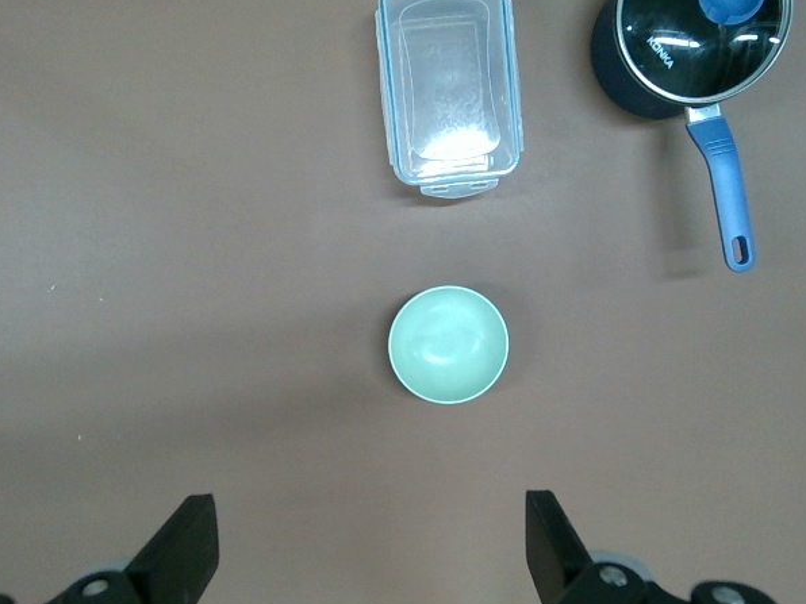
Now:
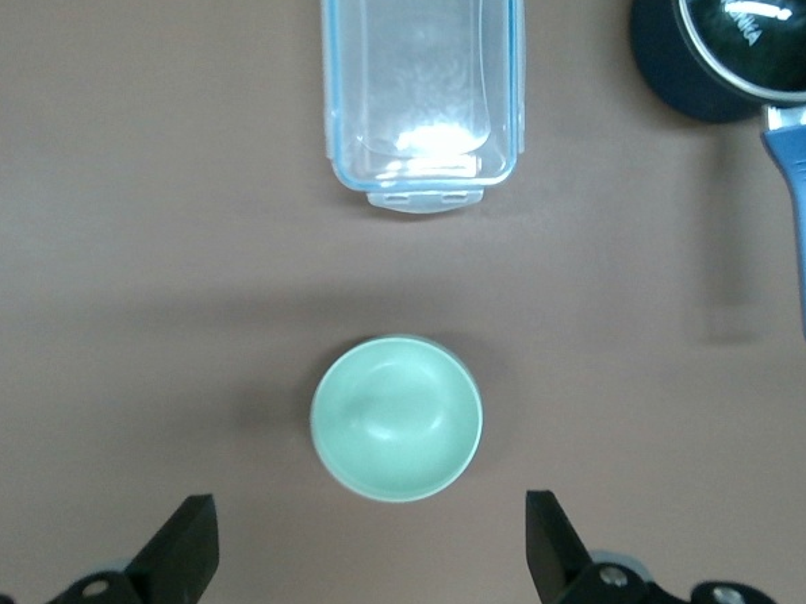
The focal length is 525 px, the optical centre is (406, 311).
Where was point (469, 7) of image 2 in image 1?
[480, 56]
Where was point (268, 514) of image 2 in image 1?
[355, 428]
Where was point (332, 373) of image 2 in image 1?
[399, 317]
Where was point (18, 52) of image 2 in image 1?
[161, 107]
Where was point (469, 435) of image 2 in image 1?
[500, 355]
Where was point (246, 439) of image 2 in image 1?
[337, 374]
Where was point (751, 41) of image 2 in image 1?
[669, 66]
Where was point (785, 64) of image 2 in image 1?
[694, 79]
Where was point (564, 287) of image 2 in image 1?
[559, 244]
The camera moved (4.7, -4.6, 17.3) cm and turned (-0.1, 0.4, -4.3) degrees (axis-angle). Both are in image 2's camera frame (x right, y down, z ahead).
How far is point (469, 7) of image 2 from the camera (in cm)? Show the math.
Match in image 1: (480, 56)
Lens distortion: small
Corrected for the turn = (480, 56) rotated by (0.1, -0.4, 4.3) degrees = (495, 61)
Parallax in y = 61 − 7 = 54 px
Pixels from centre = 61 − 311 = -250 px
Depth = (focal length × move down − pixels from centre × move ahead) / parallax = (525 × (-4.6) − (-250) × 17.3) / 54 = (-2415 − (-4325)) / 54 = 1910 / 54 = 35.4 cm
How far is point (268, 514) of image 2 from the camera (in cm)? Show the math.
Match in image 1: (355, 428)
Lens distortion: small
Corrected for the turn = (355, 428) rotated by (0.1, -0.4, 4.3) degrees = (343, 423)
Parallax in y = 423 − 514 = -91 px
Pixels from centre = 423 − 311 = 112 px
Depth = (focal length × move down − pixels from centre × move ahead) / parallax = (525 × (-4.6) − 112 × 17.3) / (-91) = (-2415 − 1937.6) / (-91) = -4352.6 / (-91) = 47.8 cm
